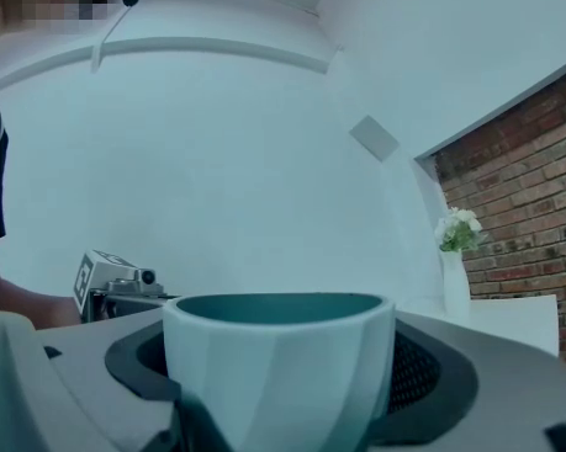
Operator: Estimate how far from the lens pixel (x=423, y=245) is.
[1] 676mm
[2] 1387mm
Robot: 1
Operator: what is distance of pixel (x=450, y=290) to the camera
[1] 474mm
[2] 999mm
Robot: 1
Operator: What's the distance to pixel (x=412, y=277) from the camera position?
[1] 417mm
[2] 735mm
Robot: 2
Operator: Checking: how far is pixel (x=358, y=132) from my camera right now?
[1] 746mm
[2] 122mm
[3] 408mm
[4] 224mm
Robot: 1
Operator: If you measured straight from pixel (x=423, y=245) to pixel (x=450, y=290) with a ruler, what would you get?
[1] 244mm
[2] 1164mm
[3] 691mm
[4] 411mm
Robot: 1
